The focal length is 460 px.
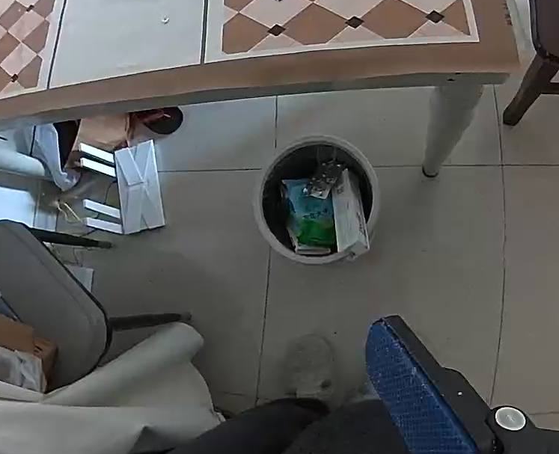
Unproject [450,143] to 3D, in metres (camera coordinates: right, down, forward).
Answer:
(0.307, -0.138, 0.768)

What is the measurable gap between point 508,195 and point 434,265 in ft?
0.81

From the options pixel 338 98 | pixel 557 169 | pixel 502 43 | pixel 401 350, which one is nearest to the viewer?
pixel 401 350

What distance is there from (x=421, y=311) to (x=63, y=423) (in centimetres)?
79.1

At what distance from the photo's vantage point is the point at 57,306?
31.84 inches

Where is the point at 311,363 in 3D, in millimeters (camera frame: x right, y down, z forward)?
(83, 313, 1041)

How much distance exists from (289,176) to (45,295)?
560 millimetres

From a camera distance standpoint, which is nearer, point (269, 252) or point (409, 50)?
point (409, 50)

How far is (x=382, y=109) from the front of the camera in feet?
3.70

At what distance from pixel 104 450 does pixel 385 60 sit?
0.70 meters

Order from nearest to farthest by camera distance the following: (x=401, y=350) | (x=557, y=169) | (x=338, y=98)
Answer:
(x=401, y=350), (x=557, y=169), (x=338, y=98)

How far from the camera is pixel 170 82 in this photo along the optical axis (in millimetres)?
467

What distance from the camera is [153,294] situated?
4.053ft

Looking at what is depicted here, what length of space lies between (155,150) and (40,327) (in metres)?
0.65

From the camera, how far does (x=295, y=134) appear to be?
46.66 inches

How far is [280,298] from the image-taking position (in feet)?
3.75

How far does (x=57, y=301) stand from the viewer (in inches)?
31.92

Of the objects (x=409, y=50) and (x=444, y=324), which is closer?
(x=409, y=50)

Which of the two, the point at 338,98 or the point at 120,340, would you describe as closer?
the point at 120,340

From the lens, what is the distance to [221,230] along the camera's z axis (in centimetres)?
120.8

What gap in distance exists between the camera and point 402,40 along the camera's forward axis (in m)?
0.41

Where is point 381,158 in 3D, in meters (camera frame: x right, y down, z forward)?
(0.255, -0.163, 1.116)

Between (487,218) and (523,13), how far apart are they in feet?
1.89
